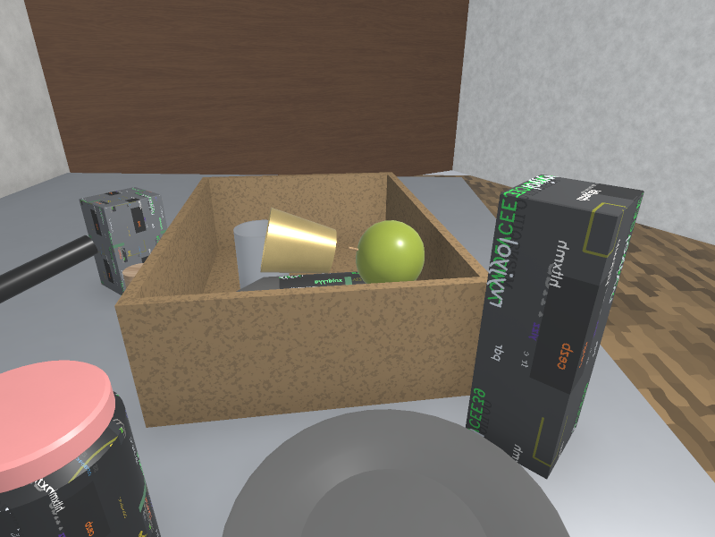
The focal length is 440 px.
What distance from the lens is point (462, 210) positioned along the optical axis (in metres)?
0.936

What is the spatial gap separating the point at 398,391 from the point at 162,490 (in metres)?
0.203

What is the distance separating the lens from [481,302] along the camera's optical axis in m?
0.376

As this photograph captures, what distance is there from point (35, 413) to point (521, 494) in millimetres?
295

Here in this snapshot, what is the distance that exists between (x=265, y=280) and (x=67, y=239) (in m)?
0.493

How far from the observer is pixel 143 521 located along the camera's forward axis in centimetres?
25.0

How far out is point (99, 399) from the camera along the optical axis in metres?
0.217

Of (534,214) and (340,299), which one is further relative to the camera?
(340,299)

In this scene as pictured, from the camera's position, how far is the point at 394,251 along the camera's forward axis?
0.438 metres

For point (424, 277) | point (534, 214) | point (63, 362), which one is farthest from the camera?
point (424, 277)

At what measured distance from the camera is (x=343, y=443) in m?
0.349

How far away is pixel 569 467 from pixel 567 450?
0.017 m

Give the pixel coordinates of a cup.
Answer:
[297, 245]

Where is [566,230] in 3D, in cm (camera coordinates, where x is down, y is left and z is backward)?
(-2.3, -12.6, -26.7)

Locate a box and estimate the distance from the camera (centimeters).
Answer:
(122,230), 55.6 centimeters

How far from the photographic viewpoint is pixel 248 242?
1.776ft

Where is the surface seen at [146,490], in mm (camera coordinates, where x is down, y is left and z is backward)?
(130, 123, -259)

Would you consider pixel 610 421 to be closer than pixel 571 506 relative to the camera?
No

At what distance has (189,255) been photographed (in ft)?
1.720
